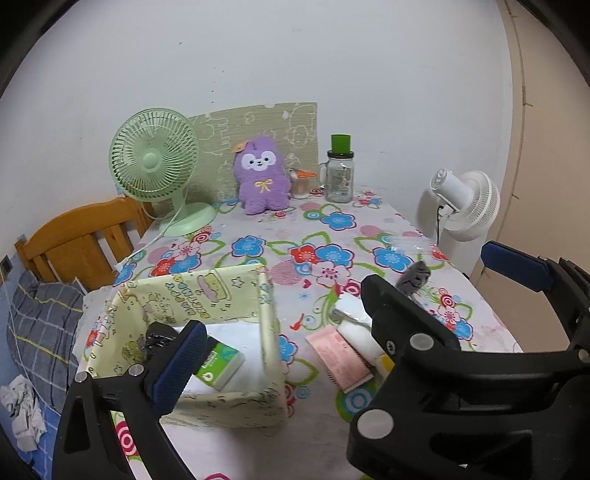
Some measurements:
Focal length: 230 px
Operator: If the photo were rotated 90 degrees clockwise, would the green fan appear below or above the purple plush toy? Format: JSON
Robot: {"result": "above"}
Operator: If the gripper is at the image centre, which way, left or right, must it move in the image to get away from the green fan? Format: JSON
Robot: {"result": "right"}
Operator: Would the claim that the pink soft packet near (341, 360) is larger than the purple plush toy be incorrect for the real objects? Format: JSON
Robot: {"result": "yes"}
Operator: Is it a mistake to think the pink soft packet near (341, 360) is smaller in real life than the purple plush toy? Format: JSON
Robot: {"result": "no"}
